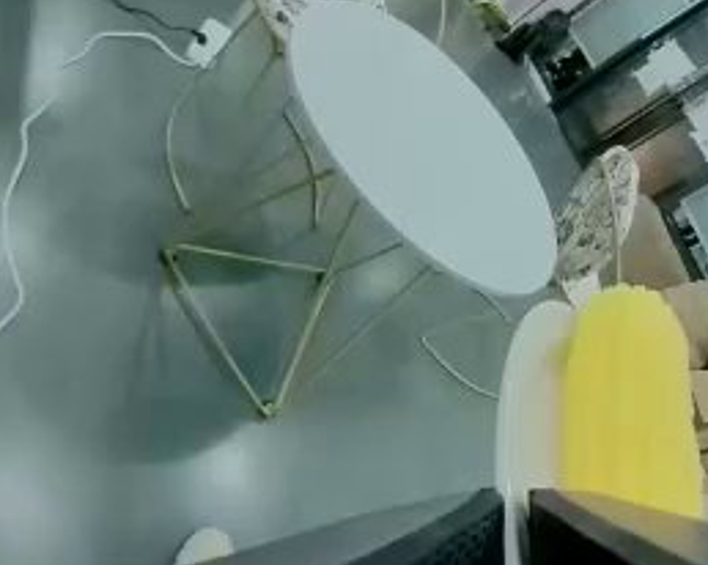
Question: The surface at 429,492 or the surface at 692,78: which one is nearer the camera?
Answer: surface at 429,492

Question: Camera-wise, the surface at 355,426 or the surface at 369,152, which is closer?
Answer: surface at 369,152

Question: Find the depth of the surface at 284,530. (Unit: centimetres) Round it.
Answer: 80

